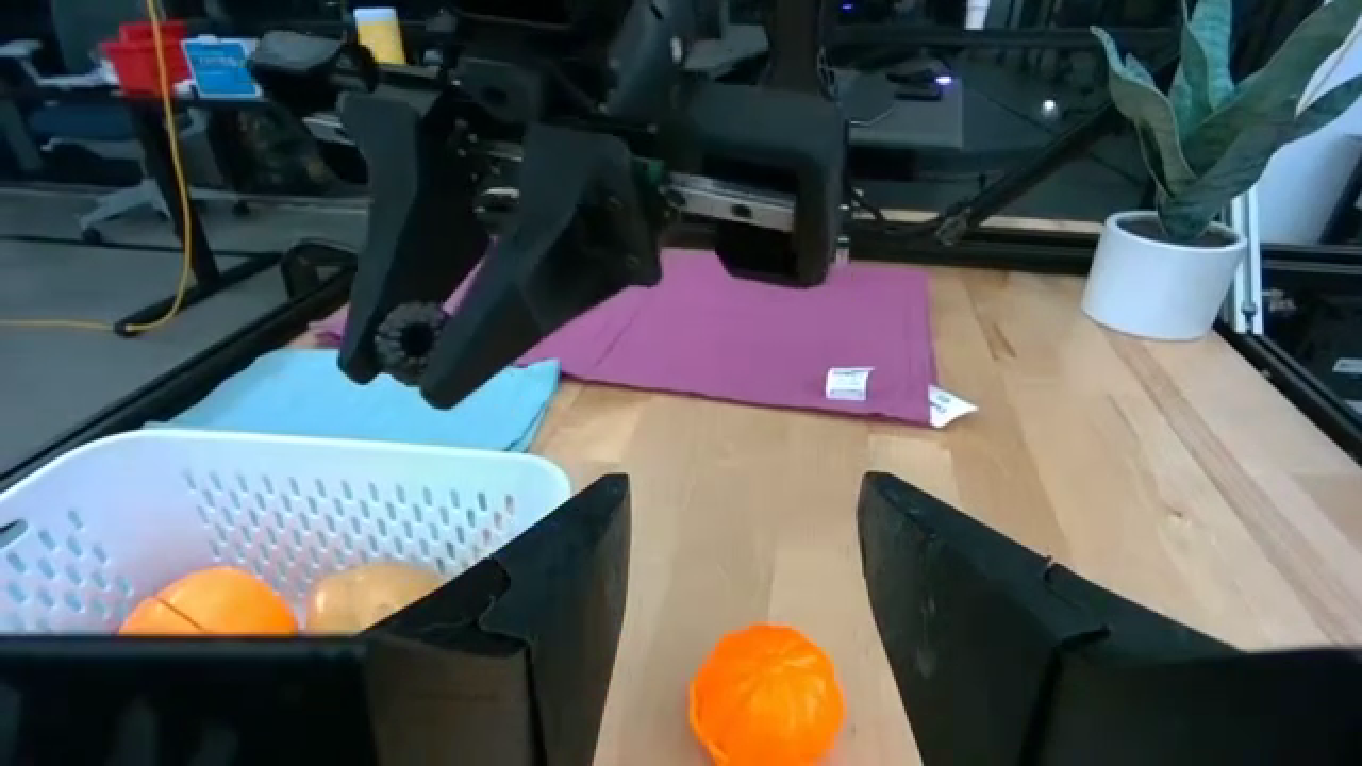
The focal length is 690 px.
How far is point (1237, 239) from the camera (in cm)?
51.5
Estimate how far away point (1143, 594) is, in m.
0.312
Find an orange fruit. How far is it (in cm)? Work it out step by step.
Position in the image: (769, 692)
Edge pixels: (688, 694), (843, 694)
Size in pixels = 843 - 688 = 155 px
Real size ~ 5.4 cm
Distance from the camera = focal length * real size / size in pixels = 690 * 5.4 / 155 = 24.0 cm
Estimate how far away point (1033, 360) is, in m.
0.506
